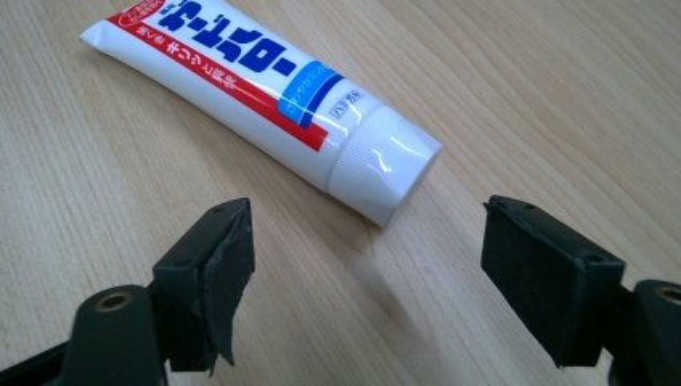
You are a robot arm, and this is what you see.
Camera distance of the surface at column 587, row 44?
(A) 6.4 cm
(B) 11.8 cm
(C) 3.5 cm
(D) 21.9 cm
(D) 21.9 cm
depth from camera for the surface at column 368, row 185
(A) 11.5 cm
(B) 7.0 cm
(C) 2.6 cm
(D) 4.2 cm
(A) 11.5 cm
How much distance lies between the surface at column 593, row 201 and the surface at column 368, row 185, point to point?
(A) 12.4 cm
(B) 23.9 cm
(A) 12.4 cm
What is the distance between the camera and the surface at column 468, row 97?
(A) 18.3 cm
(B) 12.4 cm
(A) 18.3 cm
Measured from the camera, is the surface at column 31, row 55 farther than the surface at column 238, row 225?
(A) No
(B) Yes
(B) Yes
